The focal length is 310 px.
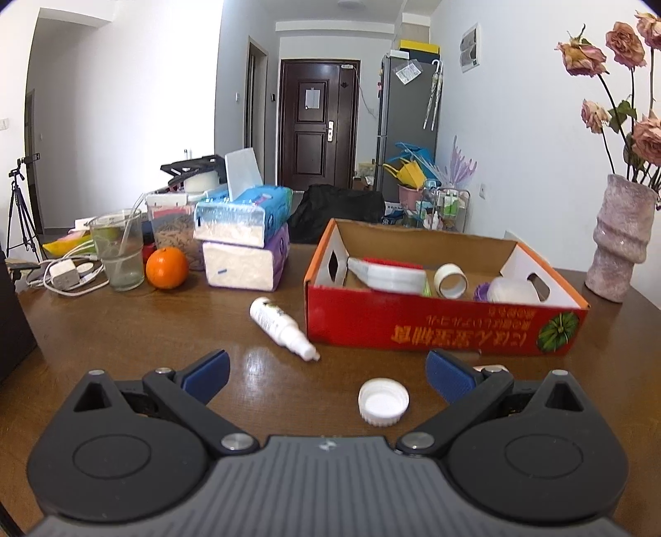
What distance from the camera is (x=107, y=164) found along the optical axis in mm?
2467

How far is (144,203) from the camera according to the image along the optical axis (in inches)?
16.40

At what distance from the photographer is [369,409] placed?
22.9 cm

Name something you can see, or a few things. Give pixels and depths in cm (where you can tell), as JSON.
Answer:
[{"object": "tape roll", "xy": [450, 281], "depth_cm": 41.6}, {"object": "white container", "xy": [512, 290], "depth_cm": 33.2}, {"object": "red-and-white brush", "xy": [388, 272], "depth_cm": 26.4}, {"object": "white bottle cap", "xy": [383, 402], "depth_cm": 23.5}, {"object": "glass", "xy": [117, 253]}, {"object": "red cardboard box", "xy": [446, 330], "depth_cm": 29.7}]

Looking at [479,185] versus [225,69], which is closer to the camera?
[479,185]

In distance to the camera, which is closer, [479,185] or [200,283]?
[200,283]

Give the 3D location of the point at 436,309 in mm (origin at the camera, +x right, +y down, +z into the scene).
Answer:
(104, 32, 285)

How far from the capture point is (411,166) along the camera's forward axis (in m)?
2.49

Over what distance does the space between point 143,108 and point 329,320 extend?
120.39 inches

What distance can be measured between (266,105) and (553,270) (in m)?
4.18

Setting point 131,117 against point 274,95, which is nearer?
point 131,117

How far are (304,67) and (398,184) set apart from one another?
2709 mm

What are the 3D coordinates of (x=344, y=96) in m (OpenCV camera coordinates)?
(0.227, -2.671, 4.068)

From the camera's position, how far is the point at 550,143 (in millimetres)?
965

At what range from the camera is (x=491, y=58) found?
1.37 m

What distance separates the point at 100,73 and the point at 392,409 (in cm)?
373.5

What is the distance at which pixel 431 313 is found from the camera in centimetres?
28.9

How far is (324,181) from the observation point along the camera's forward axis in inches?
183.72
